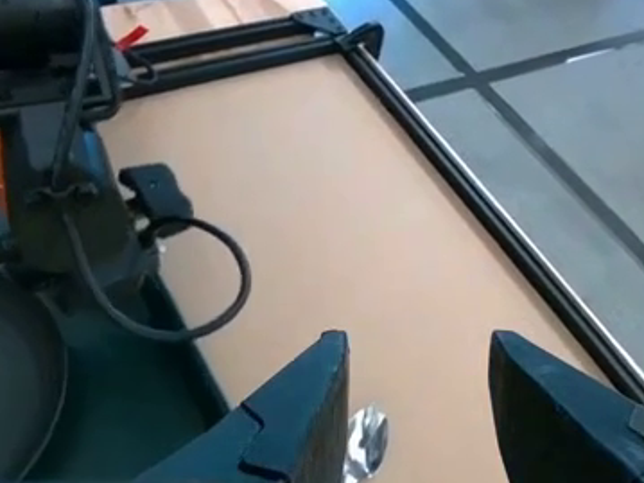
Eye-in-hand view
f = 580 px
Comparing how far the spot at [476, 257] and the spot at [156, 419] are from the camera, the nearer is the spot at [156, 419].
The range from the camera to the spot at [250, 182] is 67 cm.
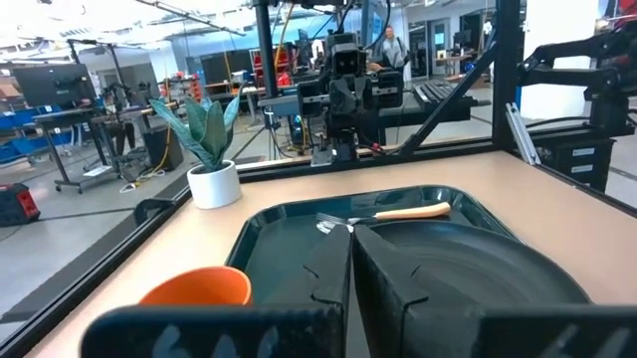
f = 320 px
Comparing how far the spot at [310, 266] and the spot at [33, 271] are from the camera, the nearer is the spot at [310, 266].
The range from the camera to the spot at [94, 199] is 354 cm.
